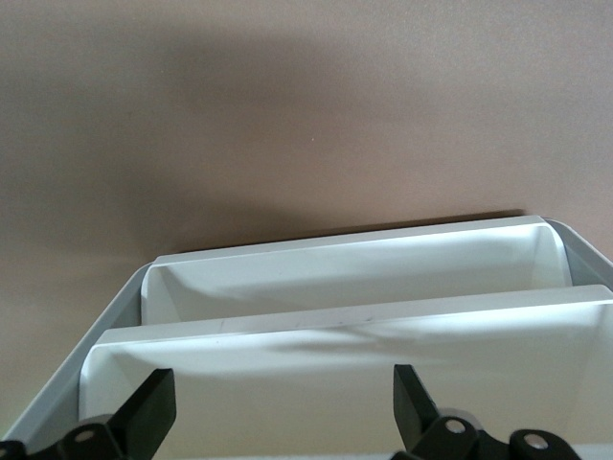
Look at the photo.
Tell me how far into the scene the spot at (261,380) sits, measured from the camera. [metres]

0.185 m

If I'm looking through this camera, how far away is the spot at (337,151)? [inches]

8.6 in

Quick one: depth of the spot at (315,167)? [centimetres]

22.5 cm

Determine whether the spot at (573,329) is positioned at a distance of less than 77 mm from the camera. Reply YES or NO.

NO

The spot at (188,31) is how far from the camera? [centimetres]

19.1 cm

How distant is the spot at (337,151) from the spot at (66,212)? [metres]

0.187 m

